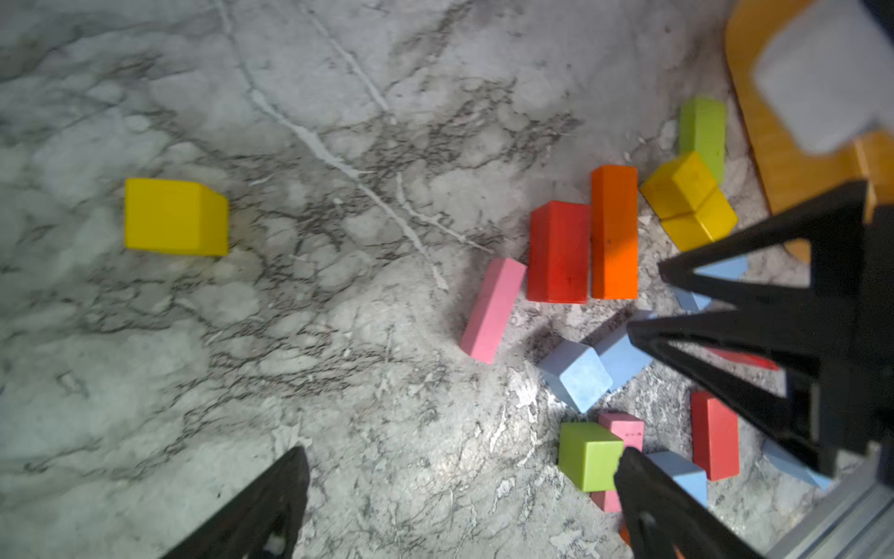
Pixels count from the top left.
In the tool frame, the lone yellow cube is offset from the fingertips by 12.8 cm to the left, 4.9 cm up and 7.7 cm forward.
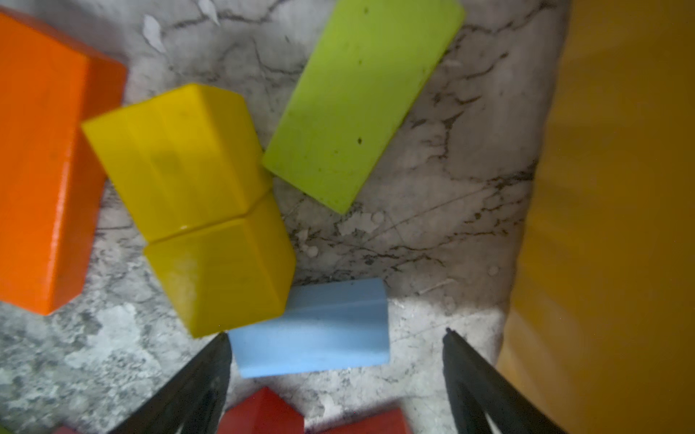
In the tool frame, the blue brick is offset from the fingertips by 1.0 cm to the left, 0.9 cm up and 0.1 cm forward.
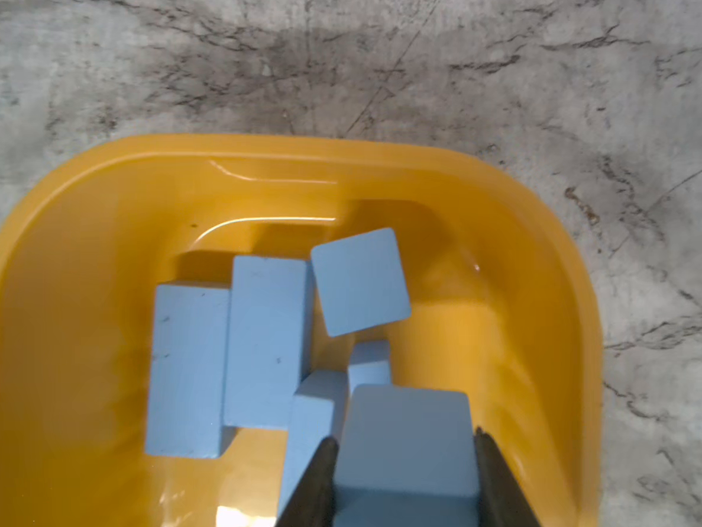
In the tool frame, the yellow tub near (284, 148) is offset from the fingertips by 3.3 cm to the left, 6.0 cm up and 3.9 cm forward.
